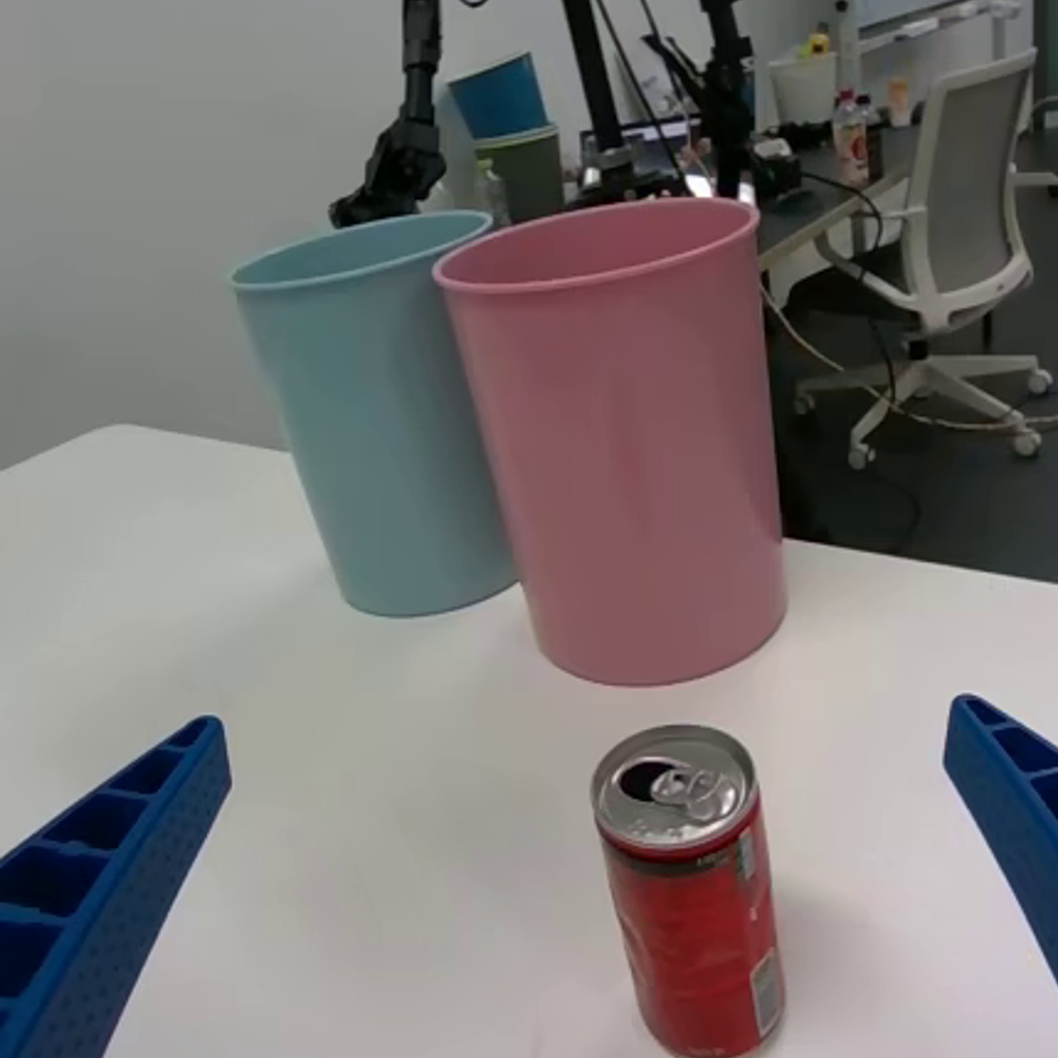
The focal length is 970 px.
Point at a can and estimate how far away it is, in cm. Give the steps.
Position in the image: (684, 834)
Edges: (616, 909), (770, 878)
Apparent span = sqrt((770 - 616)^2 + (909 - 878)^2) = 157 px
Real span ≈ 4.9 cm
Depth = focal length * real span / apparent span = 970 * 4.9 / 157 = 30.3 cm
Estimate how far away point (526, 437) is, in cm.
46.1
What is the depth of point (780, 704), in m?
0.477
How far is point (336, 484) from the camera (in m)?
0.582
